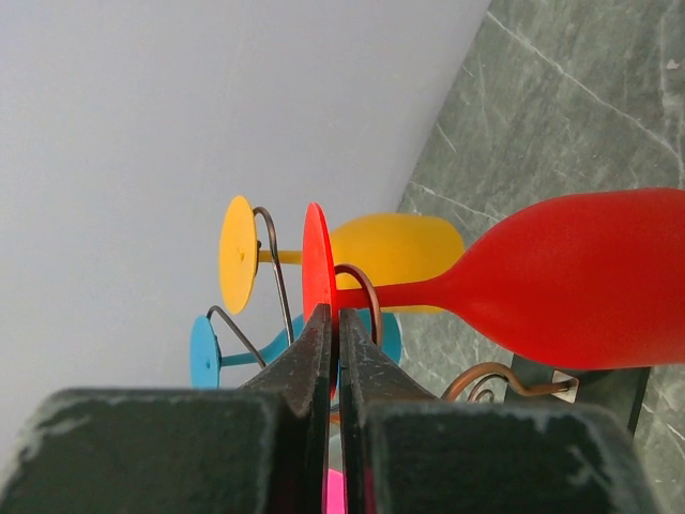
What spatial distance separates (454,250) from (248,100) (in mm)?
306

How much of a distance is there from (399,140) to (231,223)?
1.262ft

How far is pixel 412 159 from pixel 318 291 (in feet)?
1.642

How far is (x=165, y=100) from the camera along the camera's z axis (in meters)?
0.442

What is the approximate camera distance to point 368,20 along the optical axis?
0.487 m

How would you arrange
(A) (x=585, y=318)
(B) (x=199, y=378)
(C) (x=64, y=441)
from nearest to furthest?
(C) (x=64, y=441) < (A) (x=585, y=318) < (B) (x=199, y=378)

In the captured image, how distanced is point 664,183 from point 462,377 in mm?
249

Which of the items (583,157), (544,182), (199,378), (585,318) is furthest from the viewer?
(544,182)

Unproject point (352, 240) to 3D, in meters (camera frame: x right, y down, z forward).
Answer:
(0.008, -0.014, 0.302)

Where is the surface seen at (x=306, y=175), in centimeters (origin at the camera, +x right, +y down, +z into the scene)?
(-4.7, -11.4, 56.7)

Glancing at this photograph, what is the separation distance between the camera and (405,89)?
0.559 meters

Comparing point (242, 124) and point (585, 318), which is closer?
point (585, 318)

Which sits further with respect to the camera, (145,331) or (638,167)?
(145,331)

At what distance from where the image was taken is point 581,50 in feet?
1.418

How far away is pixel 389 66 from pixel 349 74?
5.6 cm

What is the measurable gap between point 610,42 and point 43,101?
1.822 feet

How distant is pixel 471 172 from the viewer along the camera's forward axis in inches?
21.46

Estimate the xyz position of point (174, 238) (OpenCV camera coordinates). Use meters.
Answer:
(-0.213, -0.028, 0.535)

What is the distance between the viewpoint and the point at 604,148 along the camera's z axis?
0.407 meters

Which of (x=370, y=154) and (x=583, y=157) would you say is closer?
(x=583, y=157)

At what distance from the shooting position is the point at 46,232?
0.465m

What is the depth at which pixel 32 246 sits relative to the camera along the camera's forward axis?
46.6 centimetres

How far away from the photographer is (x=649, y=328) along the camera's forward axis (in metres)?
0.161
